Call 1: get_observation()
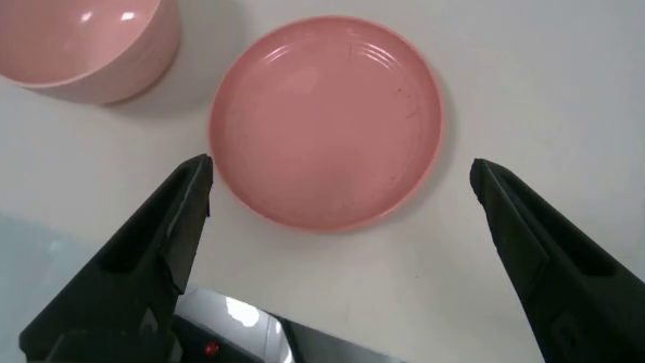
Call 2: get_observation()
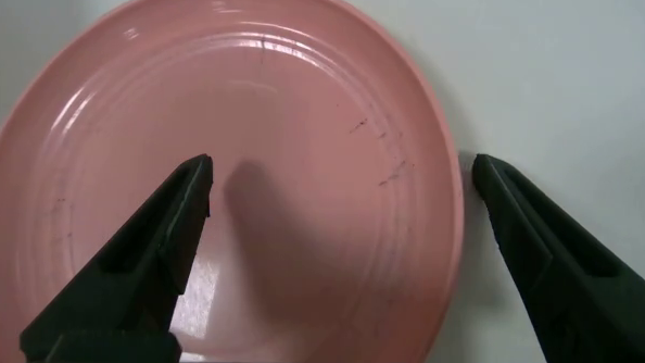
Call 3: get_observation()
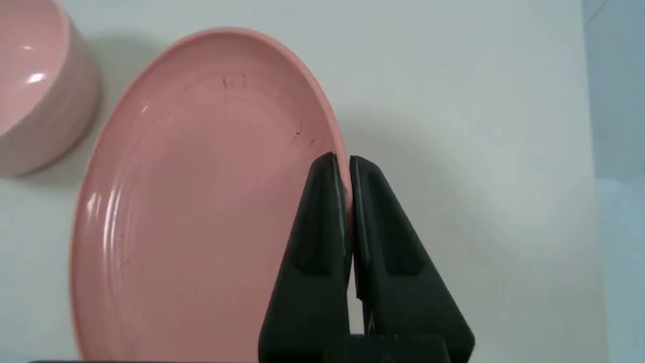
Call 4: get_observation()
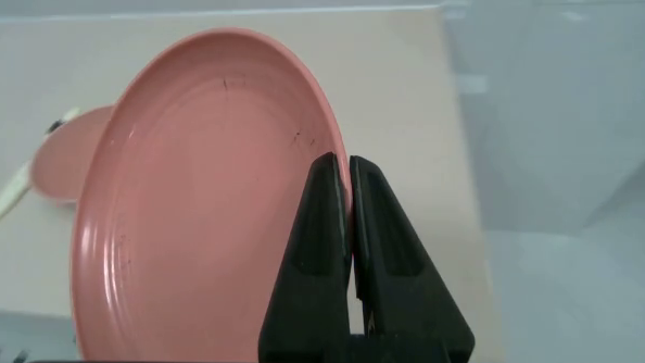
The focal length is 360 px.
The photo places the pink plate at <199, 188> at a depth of 0.170 m.
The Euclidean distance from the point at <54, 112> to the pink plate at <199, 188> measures 0.569 m.
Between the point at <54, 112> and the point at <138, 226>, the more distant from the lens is the point at <54, 112>.
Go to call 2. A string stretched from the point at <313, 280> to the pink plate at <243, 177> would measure 0.050 m.
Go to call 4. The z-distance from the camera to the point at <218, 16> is 0.697 m.
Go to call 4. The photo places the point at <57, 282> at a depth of 0.370 m.
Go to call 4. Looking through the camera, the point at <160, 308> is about 0.167 m away.
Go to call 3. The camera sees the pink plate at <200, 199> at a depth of 0.169 m.
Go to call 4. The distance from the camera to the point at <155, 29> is 0.704 m.
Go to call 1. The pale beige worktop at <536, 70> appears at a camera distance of 0.296 m.
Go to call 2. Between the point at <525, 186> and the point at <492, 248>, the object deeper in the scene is the point at <492, 248>.
